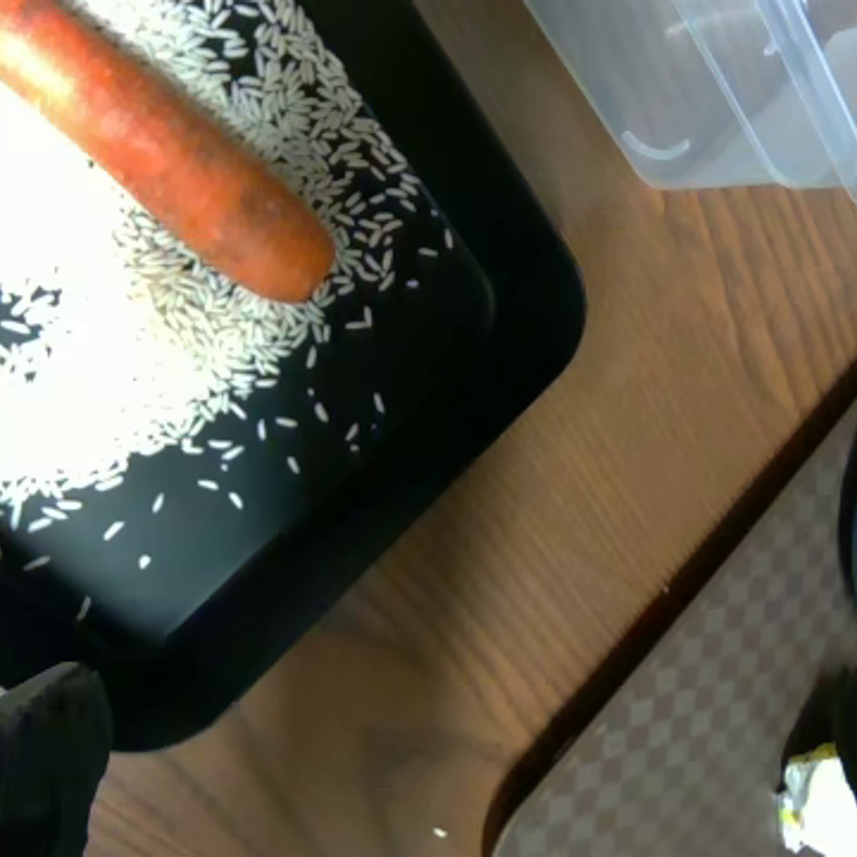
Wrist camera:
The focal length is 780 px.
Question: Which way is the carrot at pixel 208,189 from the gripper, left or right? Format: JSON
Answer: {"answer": "left"}

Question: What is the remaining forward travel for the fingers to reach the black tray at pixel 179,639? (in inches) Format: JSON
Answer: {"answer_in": 4.3}

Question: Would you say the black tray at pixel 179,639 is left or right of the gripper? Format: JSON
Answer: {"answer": "left"}

